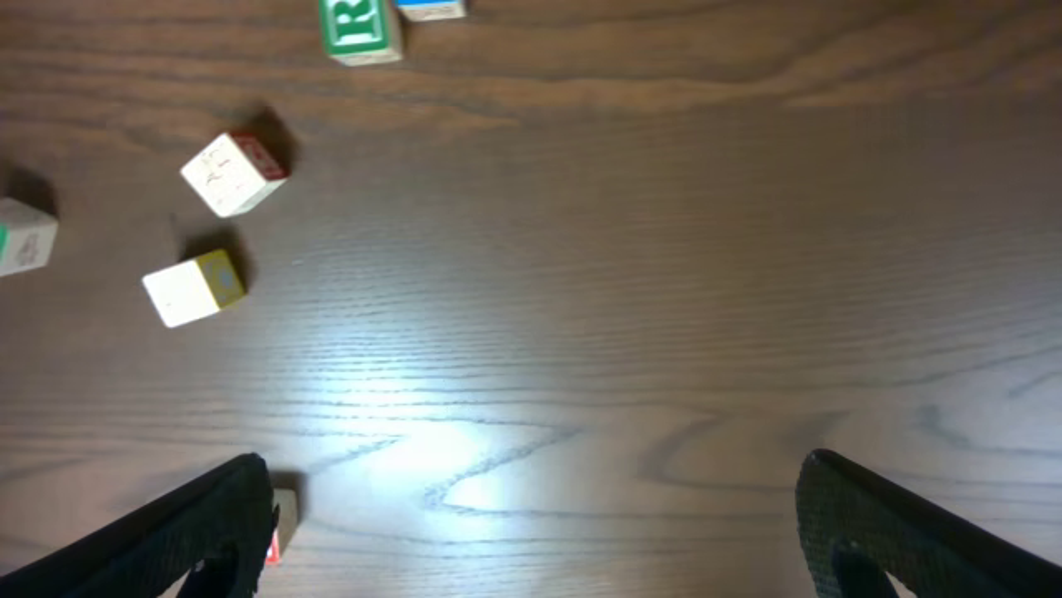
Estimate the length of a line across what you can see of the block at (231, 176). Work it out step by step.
Actual span ≈ 3.9 cm
Edges: (204, 201), (263, 148)
Span in the image = sqrt((263 - 204)^2 + (201 - 148)^2) = 79 px
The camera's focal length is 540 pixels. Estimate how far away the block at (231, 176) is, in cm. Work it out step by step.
Depth = focal length * actual span / span in the image = 540 * 3.9 / 79 = 26.7 cm
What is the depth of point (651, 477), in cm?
34.1
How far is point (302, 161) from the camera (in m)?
0.289
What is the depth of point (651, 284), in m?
0.308
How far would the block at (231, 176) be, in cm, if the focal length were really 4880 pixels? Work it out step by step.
Depth = focal length * actual span / span in the image = 4880 * 3.9 / 79 = 240.9 cm
